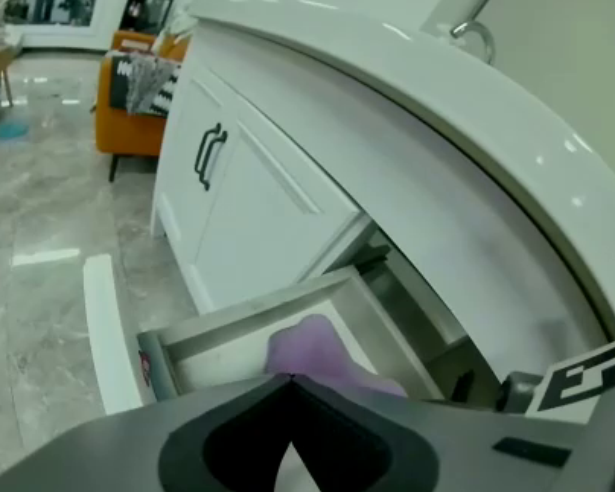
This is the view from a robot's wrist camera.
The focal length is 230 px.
depth check: point (x=230, y=72) vs point (x=282, y=200), which is farther
=> Point (x=230, y=72) sits farther back.
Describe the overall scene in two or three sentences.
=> A gripper is positioned over an open drawer in a white cabinet, with a soft-looking purple item inside the drawer. Next to the drawer are white cabinet doors with dark handles, beneath a glossy white countertop. In the background, an orange seat with patterned fabric draped on it stands on a shiny grey tiled floor.
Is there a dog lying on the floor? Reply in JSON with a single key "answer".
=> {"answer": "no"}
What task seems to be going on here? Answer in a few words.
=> Putting in or taking out a drawer item
